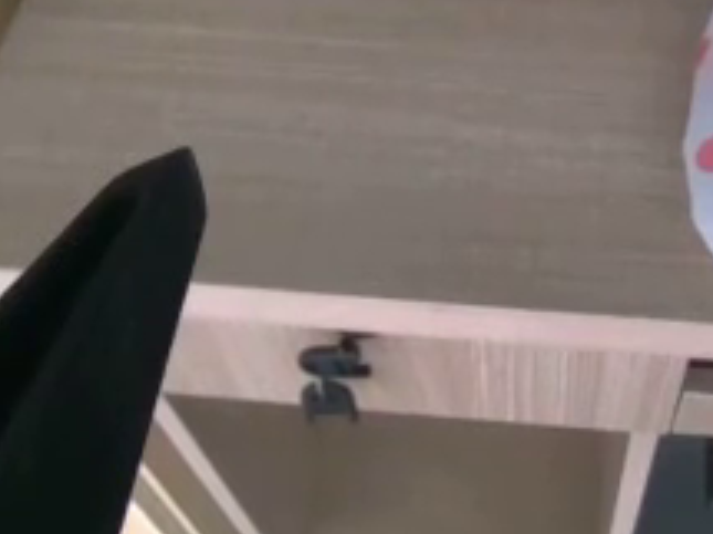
(1) Please report the distance between the lens and point x=383, y=177.
Solution: 46.4 cm
(2) Please report the distance between the lens and point x=366, y=393.
Solution: 54.3 cm
(3) Please report the distance between the lens and point x=187, y=67.
Solution: 51.0 cm
(4) Please report the distance between the lens and point x=455, y=376.
Solution: 52.2 cm
